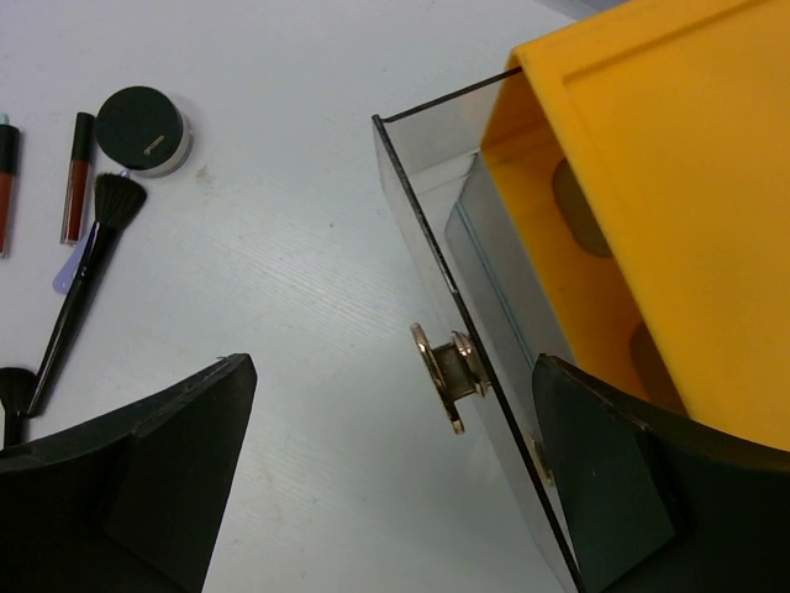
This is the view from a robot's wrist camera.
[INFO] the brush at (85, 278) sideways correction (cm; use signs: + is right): -22.7
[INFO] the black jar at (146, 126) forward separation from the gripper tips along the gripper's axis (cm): 24.1
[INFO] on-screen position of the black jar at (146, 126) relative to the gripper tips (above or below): above
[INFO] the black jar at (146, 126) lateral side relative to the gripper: left
